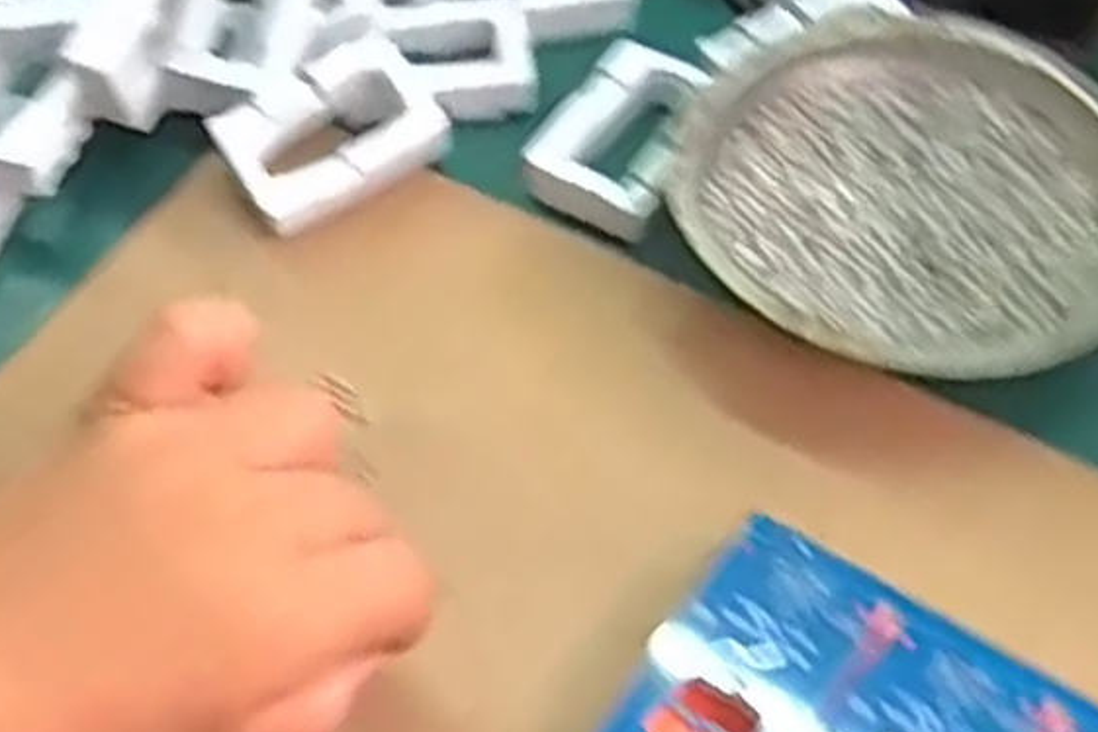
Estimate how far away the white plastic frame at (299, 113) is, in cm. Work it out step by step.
Edges: (242, 189), (425, 83)
Physical size ≈ 6.5 cm
Apparent size = sqrt((425 - 242)^2 + (189 - 83)^2) = 211 px
Focal length ≈ 1430 px
Distance from the camera = focal length * physical size / apparent size = 1430 * 6.5 / 211 = 44.1 cm
